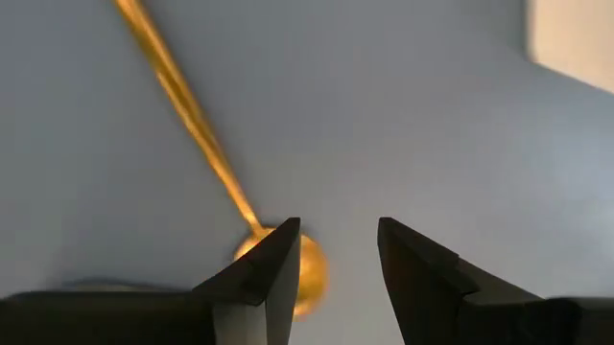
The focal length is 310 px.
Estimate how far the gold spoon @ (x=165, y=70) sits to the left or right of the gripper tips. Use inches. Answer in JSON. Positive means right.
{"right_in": -2.4}
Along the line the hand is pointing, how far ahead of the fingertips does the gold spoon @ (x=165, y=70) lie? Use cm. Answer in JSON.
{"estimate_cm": 1.8}
